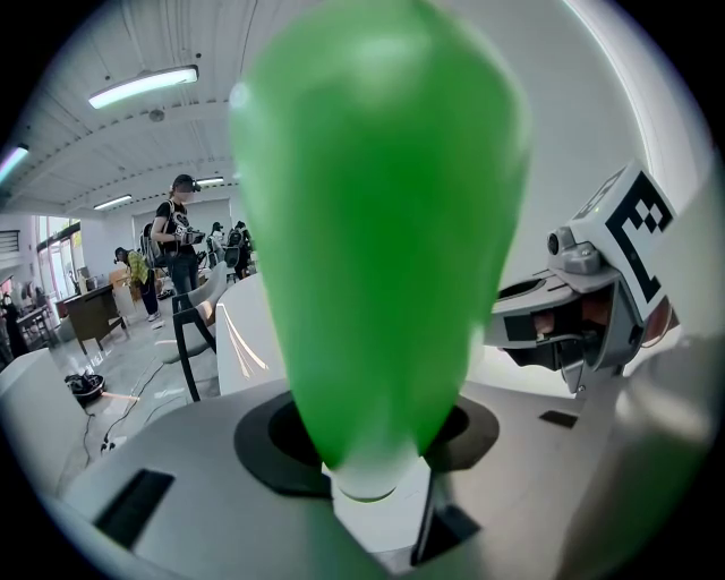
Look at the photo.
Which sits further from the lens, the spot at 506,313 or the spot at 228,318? spot at 228,318
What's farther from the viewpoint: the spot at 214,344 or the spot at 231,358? spot at 214,344
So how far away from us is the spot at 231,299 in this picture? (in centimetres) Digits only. 71.0
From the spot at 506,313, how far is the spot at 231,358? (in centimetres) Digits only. 68.1
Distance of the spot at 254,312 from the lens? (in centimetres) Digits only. 75.1
